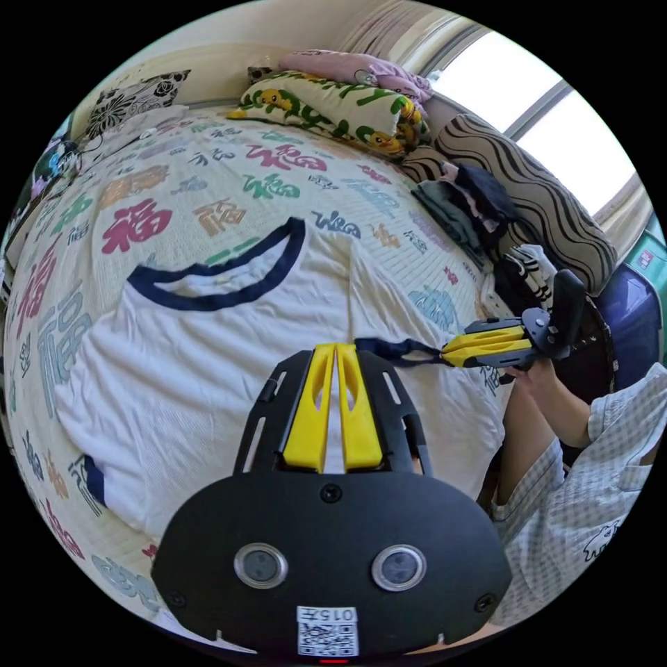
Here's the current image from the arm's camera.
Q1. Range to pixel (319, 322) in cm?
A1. The camera is 26.0 cm from pixel (319, 322).

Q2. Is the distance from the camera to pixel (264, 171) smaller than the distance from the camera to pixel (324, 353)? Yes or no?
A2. No

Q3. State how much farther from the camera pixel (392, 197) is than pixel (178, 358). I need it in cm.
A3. by 35.3 cm

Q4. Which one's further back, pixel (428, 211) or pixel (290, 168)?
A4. Pixel (428, 211) lies farther out.

